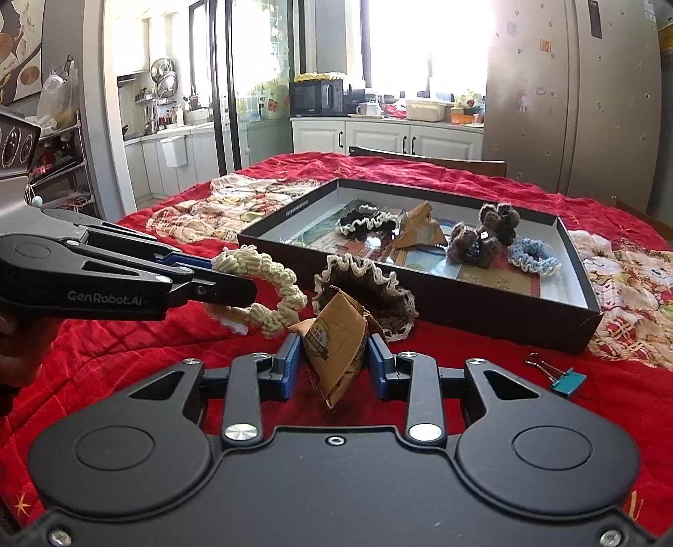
| distance from camera to the brown paper sachet at (337,341) | 13 cm |
| distance from camera to the blue binder clip at (560,377) | 16 cm |
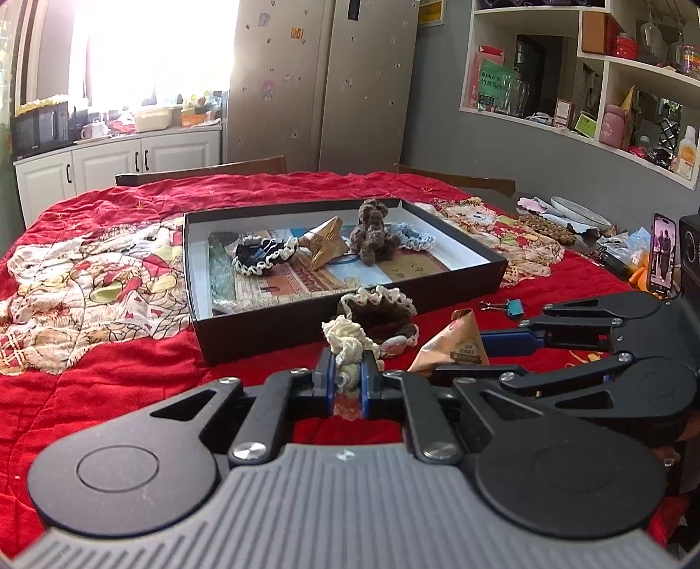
| distance from camera to the spot at pixel (568,157) | 86 cm |
| distance from camera to the cream crocheted scrunchie at (346,342) | 15 cm |
